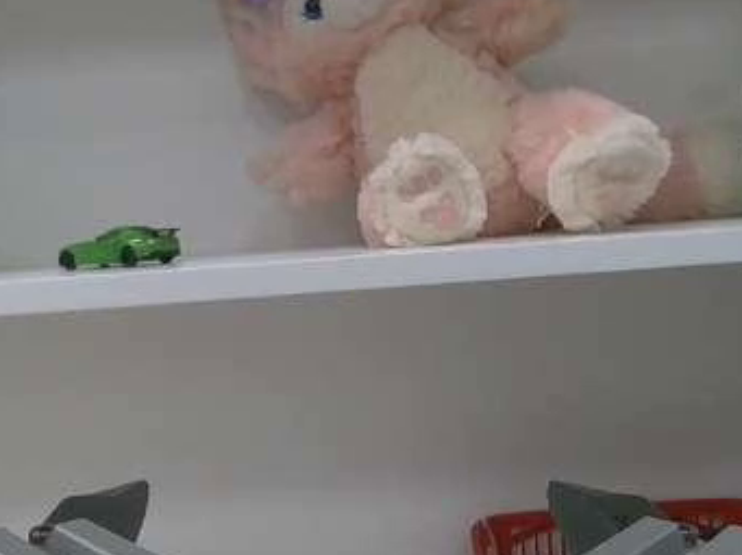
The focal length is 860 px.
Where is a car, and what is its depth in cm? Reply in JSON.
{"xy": [122, 249], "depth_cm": 51.2}
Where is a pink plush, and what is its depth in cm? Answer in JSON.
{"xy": [423, 75], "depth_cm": 56.4}
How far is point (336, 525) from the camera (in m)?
0.71
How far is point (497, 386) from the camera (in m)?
0.70
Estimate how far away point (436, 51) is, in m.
0.57
